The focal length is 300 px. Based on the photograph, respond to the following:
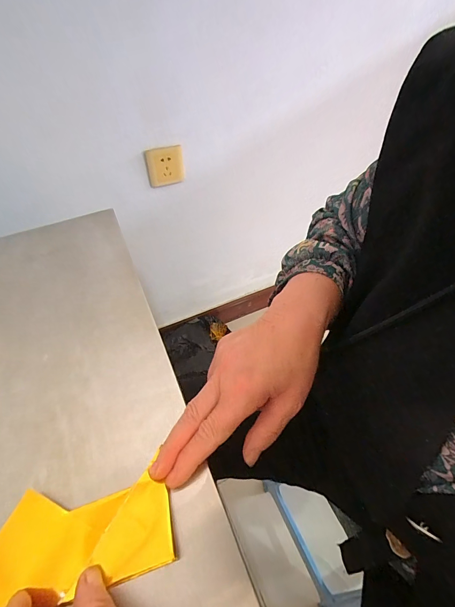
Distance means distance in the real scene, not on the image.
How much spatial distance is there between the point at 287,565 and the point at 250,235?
37.01 inches

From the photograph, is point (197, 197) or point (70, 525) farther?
point (197, 197)

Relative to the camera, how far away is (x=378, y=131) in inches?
39.86

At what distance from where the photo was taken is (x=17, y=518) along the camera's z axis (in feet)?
0.703

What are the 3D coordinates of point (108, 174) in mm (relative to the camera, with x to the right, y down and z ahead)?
(-266, -290, 683)

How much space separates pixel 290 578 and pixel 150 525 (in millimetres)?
783

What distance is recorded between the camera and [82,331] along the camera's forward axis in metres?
0.319

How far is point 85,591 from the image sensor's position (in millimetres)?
180

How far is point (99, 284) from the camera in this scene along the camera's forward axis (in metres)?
0.363

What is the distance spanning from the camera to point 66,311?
33.5cm

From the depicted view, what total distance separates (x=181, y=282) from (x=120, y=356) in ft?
2.357

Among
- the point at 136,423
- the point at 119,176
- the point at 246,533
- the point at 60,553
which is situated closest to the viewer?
the point at 60,553

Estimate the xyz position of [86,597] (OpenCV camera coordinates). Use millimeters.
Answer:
(-82, 171, 178)

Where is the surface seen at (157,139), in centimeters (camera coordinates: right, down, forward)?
(-14.8, -34.4, 63.9)

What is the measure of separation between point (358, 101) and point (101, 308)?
3.123ft

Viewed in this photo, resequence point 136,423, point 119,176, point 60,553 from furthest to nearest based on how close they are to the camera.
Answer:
point 119,176 > point 136,423 > point 60,553

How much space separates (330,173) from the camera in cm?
106.1

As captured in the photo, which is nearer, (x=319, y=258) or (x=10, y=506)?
(x=10, y=506)

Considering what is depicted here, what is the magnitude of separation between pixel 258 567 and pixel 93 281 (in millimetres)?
836

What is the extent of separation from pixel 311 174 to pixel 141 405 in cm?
98.4

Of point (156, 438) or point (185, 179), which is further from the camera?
point (185, 179)

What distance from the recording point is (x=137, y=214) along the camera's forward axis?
2.655 ft

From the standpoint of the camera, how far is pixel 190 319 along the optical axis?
1123 millimetres
